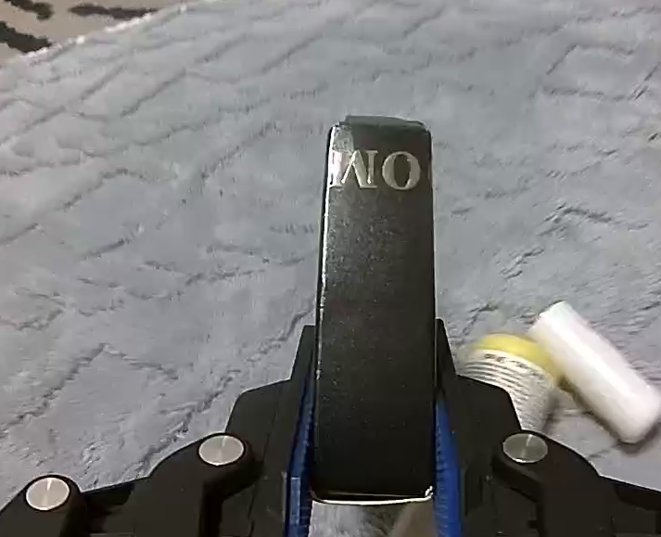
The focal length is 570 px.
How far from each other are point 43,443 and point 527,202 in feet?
0.749

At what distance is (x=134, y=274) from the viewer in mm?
253

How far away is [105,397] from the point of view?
20.9 centimetres

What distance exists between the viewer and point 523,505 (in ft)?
0.232

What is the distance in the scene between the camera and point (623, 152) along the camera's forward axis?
253 mm

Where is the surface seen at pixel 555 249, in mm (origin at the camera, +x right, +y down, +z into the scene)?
(93, -7, 222)

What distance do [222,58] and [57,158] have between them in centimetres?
13.7

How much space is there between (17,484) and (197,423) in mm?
78

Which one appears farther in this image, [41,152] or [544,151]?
[41,152]

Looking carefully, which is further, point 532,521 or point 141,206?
point 141,206

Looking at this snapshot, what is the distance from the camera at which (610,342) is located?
0.619 ft

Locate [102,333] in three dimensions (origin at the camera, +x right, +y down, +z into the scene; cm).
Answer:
(-9.8, 3.0, 23.1)

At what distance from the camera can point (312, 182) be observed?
0.909 ft

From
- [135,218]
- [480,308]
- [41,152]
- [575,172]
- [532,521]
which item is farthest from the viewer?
[41,152]

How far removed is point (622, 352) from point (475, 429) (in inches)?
5.12

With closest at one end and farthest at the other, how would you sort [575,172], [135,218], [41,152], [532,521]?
[532,521]
[575,172]
[135,218]
[41,152]

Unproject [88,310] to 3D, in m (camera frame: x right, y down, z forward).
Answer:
(-0.109, 0.021, 0.240)

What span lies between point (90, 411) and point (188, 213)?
112 mm

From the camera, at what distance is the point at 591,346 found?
170 millimetres

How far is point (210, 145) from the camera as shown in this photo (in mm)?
312

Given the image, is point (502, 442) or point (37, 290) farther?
point (37, 290)

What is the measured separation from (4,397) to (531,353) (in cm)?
20.7

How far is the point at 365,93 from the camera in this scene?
0.321 m
